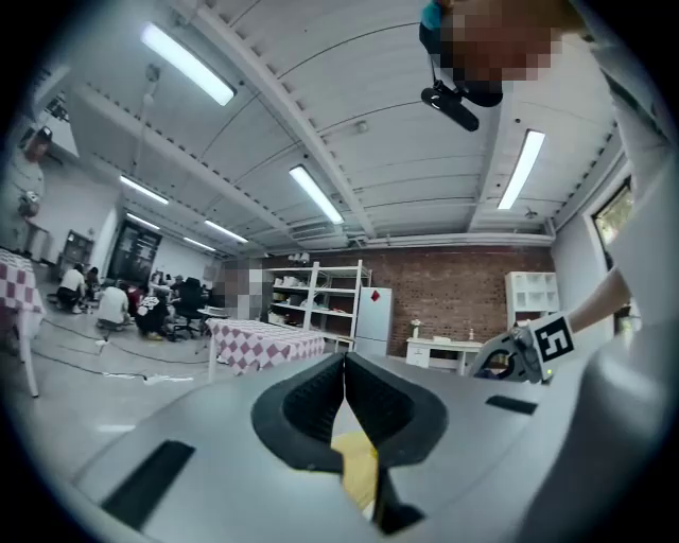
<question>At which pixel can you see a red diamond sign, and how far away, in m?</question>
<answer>column 375, row 295, 2.6 m</answer>
